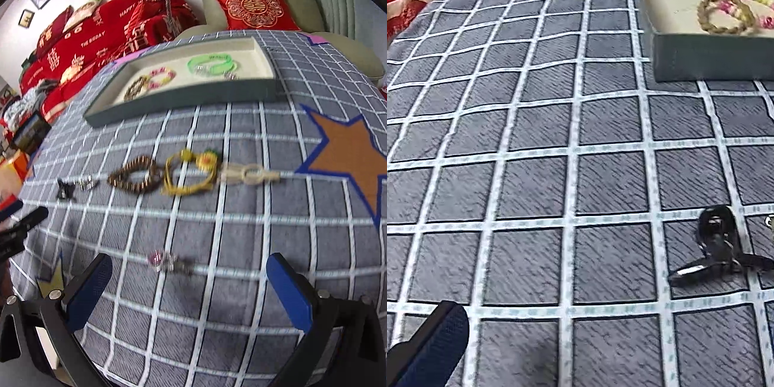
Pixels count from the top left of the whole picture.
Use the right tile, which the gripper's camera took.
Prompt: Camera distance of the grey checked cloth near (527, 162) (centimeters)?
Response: 19.0 centimeters

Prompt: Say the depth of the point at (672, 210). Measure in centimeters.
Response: 16.3 centimeters

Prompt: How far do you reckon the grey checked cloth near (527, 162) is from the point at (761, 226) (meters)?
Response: 0.121 meters

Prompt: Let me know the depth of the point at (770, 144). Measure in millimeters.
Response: 177 millimeters

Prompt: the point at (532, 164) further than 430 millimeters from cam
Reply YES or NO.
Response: NO

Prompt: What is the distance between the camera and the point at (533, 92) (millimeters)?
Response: 227 millimeters

